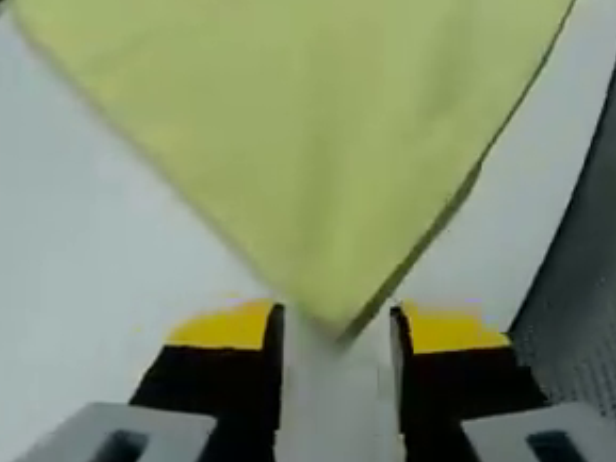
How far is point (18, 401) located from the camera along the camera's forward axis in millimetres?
131

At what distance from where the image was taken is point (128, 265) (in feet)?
0.494

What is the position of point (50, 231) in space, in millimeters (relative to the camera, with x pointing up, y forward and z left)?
(-5, 152, 98)

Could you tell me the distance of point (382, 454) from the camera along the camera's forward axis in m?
0.135

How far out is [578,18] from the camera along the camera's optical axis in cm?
19.8

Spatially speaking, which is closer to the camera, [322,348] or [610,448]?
[610,448]

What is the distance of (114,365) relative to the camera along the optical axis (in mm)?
140

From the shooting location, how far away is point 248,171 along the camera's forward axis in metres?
0.163

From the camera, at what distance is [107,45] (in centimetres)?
17.8

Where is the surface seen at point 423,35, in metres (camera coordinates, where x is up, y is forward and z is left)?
(0.088, 0.186, -0.053)

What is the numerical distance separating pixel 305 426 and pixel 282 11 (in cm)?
17.2

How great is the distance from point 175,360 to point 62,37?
17.0cm

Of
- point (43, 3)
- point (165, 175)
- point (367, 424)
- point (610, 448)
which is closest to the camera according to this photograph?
point (610, 448)

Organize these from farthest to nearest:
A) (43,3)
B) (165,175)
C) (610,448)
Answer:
1. (43,3)
2. (165,175)
3. (610,448)

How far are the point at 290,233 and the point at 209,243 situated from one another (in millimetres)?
28

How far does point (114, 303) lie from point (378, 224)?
0.097 meters

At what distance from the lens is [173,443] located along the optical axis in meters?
0.065

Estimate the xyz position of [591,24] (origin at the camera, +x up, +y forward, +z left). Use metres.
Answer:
(0.108, 0.198, -0.162)

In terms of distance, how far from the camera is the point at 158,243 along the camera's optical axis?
154 mm

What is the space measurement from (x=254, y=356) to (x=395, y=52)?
14.5cm

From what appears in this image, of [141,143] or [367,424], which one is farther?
[141,143]

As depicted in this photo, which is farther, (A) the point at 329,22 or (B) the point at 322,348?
(A) the point at 329,22
